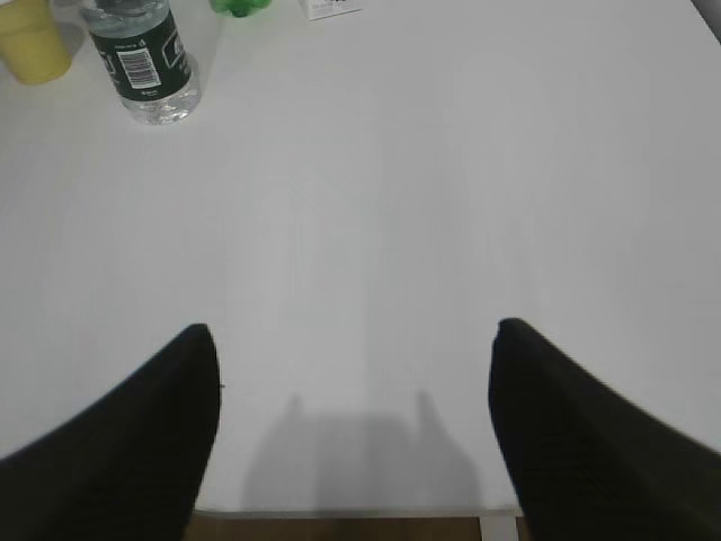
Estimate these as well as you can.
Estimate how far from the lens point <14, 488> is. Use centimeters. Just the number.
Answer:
6.5
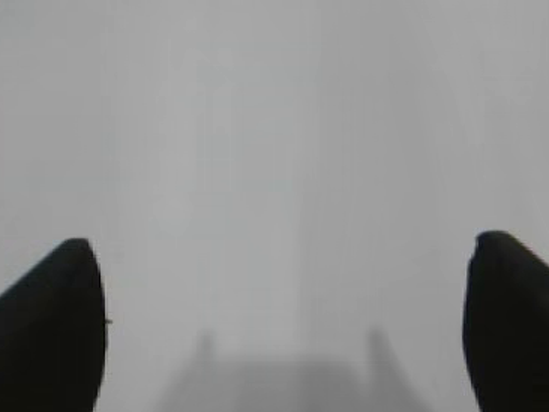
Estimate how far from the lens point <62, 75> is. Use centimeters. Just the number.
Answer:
35.2
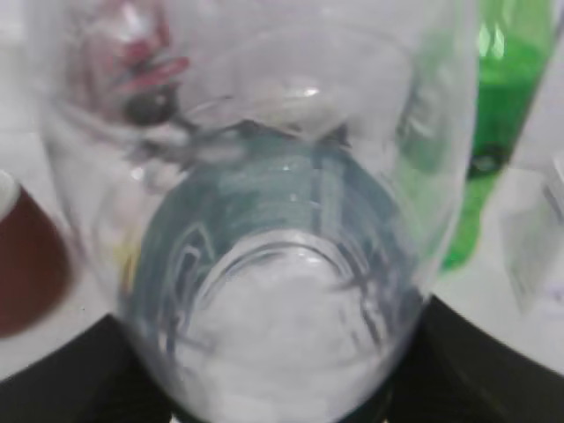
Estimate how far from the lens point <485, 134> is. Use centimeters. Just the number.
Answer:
24.7
